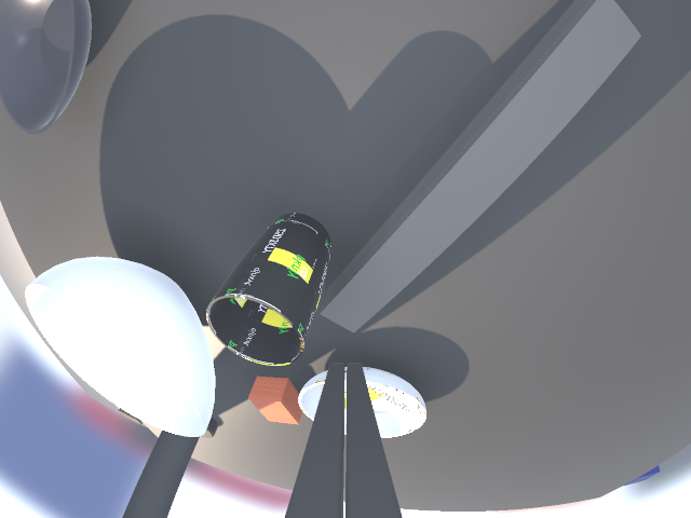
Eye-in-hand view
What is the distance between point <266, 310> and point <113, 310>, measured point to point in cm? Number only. 8.2
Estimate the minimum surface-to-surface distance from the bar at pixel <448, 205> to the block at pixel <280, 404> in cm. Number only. 12.1
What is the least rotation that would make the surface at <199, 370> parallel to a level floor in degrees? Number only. 76
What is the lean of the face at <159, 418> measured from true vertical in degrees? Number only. 5
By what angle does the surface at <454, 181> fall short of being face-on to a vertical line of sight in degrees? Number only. 0
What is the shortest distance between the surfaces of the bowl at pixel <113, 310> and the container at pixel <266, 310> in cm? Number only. 4.3
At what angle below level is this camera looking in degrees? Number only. 52
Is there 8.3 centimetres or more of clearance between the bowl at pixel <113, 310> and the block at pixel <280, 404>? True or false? False
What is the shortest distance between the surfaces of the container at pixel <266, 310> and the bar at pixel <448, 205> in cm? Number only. 0.9
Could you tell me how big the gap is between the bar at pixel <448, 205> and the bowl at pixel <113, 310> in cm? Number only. 7.9
